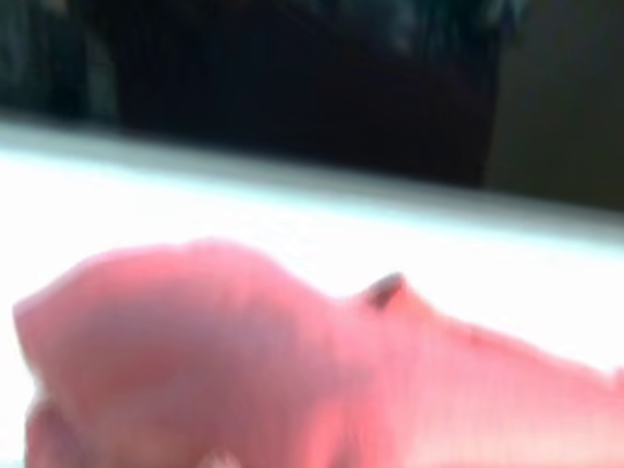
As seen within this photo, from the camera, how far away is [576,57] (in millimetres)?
553

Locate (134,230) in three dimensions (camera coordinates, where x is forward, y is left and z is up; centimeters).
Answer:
(43.7, 14.8, 0.2)

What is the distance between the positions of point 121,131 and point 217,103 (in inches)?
3.68

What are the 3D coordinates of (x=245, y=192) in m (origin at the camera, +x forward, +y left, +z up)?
(0.466, 0.059, 0.037)

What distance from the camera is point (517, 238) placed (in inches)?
23.24

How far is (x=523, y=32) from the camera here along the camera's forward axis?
1.735ft

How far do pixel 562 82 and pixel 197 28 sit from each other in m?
0.386

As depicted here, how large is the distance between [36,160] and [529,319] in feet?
1.970

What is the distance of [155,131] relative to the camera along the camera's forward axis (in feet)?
1.643

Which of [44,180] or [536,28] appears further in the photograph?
[536,28]

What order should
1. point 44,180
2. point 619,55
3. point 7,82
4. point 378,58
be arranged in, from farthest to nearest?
1. point 619,55
2. point 378,58
3. point 7,82
4. point 44,180

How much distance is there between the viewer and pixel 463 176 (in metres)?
0.597

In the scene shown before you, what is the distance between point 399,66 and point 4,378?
48.7 cm

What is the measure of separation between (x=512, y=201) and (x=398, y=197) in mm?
170

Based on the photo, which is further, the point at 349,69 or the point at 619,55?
the point at 619,55

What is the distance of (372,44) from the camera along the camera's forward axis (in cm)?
50.3

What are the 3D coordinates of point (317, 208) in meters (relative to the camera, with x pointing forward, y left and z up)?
(0.487, -0.005, 0.024)

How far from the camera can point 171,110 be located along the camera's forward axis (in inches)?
19.38

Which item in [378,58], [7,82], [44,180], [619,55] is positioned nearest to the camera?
[44,180]

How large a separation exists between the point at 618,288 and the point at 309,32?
54.4 cm

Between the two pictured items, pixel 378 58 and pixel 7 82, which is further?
pixel 378 58

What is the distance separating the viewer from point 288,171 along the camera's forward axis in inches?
20.05

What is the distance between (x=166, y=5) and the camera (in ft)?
1.488
